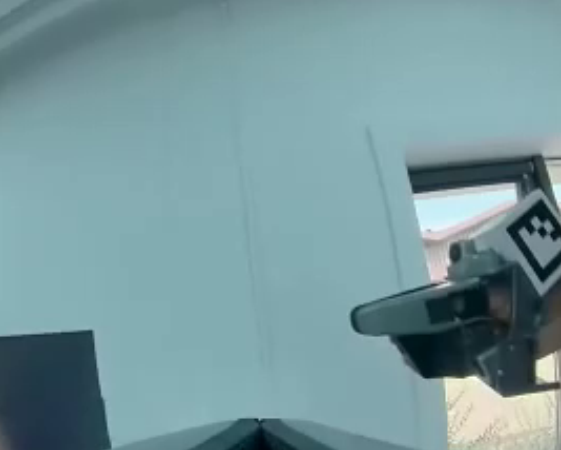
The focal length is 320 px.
direct distance the surface at column 238, row 385–the surface at column 101, row 310: 65.1 cm
the surface at column 101, row 310 z distance from camera: 115.7 cm
Euclidean distance the surface at column 541, row 226 to the surface at column 167, row 310: 116.6 cm
camera range to the surface at column 541, row 226: 22.1 cm
measured depth of the surface at column 423, row 432: 94.0 cm
distance camera to the surface at column 188, row 266: 118.0 cm
